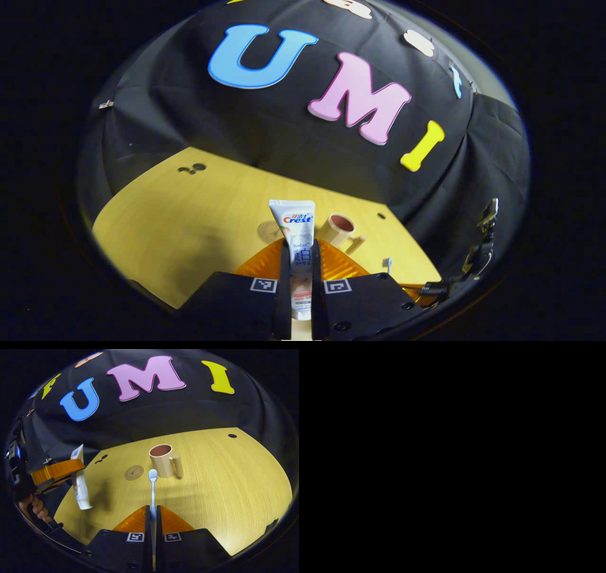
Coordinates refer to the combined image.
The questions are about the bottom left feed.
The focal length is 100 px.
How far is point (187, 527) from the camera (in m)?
0.07
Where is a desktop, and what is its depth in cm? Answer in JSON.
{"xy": [232, 488], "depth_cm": 20.8}
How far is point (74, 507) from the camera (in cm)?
33.0
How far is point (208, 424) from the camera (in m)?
0.50
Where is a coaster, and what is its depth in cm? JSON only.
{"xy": [134, 472], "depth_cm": 41.7}
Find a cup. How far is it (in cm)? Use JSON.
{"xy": [164, 461], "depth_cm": 29.2}
